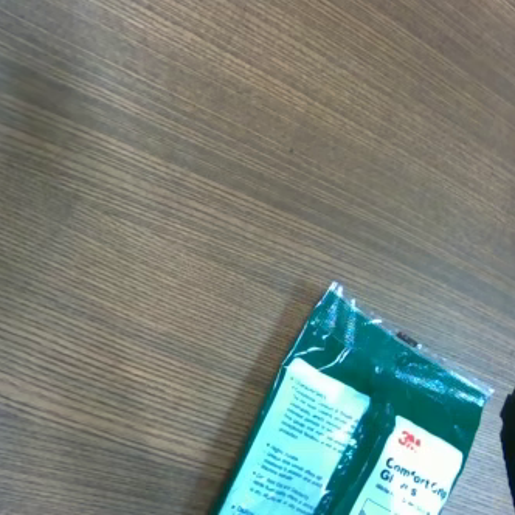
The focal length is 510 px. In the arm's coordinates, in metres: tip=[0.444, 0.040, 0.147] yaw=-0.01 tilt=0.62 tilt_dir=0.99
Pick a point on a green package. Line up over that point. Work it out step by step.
Green package: at (363, 432)
Going straight down, the gripper lands at: (122, 323)
Gap right in the image: about 0.129 m
Gap up in the image: about -0.062 m
Image right, in the arm's axes = (cos(yaw), sin(yaw)) = (cos(-0.01), sin(-0.01)) = (1.000, -0.010)
Image up, in the arm's axes = (-sin(yaw), cos(yaw)) = (0.010, 1.000)
Move = gap right * image right + gap up * image up = 0.129 * (1.000, -0.010) + (-0.062) * (0.010, 1.000) = (0.128, -0.063) m
Goal = tip + move = (0.444, 0.040) + (0.128, -0.063) = (0.572, -0.023) m
Distance to move = sqrt(0.128^2 + (-0.063)^2) = 0.143 m
Lined up to begin with (within 0.02 m)? 0.143 >= 0.02, so no
